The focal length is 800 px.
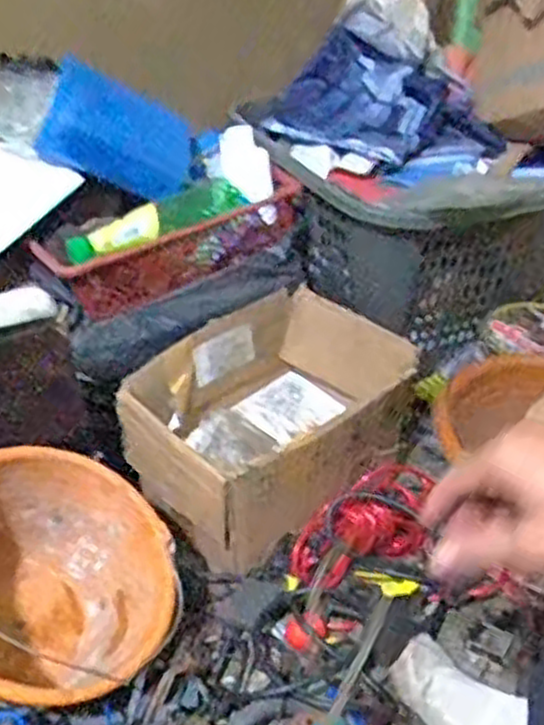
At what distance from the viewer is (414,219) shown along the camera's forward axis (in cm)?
94.9

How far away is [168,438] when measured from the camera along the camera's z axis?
828 mm

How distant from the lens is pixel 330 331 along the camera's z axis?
39.74 inches

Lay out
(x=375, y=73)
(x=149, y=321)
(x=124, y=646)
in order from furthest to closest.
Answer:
(x=375, y=73), (x=149, y=321), (x=124, y=646)

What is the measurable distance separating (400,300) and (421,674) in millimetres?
497

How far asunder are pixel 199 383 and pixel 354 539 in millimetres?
267

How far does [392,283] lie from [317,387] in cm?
16.6

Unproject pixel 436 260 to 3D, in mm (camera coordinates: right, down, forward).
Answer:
(203, -125, 998)

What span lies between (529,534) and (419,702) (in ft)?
1.379

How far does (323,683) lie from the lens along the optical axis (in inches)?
30.46

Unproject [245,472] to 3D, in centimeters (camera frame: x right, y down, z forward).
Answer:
(-2.7, 11.1, 79.5)

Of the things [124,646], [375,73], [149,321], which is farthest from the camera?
[375,73]

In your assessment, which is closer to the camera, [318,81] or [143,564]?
[143,564]

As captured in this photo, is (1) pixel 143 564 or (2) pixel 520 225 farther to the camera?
(2) pixel 520 225

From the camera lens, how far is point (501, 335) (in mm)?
1060

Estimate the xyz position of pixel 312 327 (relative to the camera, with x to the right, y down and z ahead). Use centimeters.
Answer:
(5.1, -4.4, 101.8)

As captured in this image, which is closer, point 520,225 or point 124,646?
point 124,646

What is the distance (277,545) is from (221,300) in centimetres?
31.5

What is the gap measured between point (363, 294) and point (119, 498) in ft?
1.447

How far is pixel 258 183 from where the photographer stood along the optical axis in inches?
40.16

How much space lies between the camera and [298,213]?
1.024 m

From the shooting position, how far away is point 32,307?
28.07 inches

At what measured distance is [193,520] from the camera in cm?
86.8
